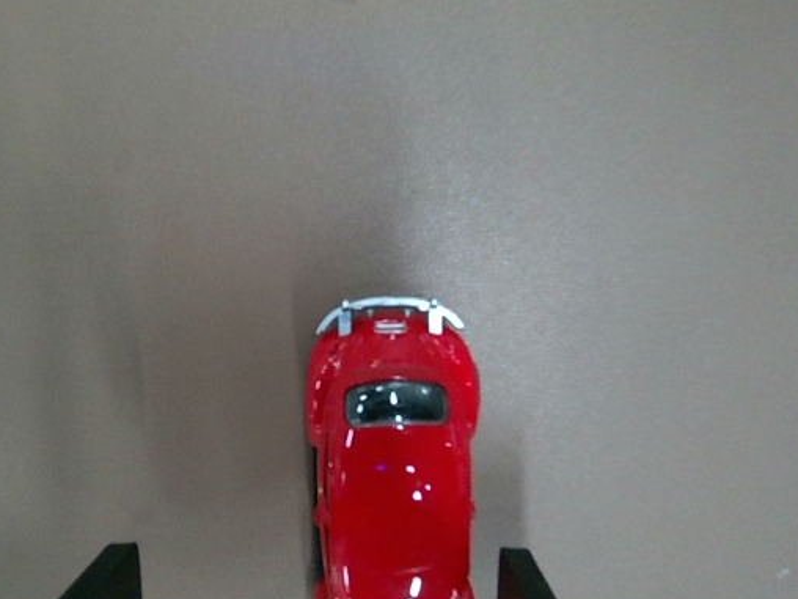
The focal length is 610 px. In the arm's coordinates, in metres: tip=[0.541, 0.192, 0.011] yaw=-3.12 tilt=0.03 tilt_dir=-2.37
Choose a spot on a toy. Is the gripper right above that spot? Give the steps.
Toy: at (395, 387)
Spot straight below the gripper: (325, 563)
Offset right in the picture ≈ 0.017 m
Offset up in the picture ≈ 0.051 m
Picture right, in the arm's axes = (cos(yaw), sin(yaw)) = (cos(-3.12), sin(-3.12)) = (-1.000, -0.022)
Picture up, in the arm's axes = (-sin(yaw), cos(yaw)) = (0.022, -1.000)
Move = offset right × picture right + offset up × picture up = 0.017 × (-1.000, -0.022) + 0.051 × (0.022, -1.000) = (-0.016, -0.051) m
Target = tip + move = (0.541, 0.192) + (-0.016, -0.051) = (0.525, 0.141) m
Length of the move = √((-0.016)² + (-0.051)²) = 0.053 m
Lined up (within 0.02 m)? 0.053 ≥ 0.02, so no
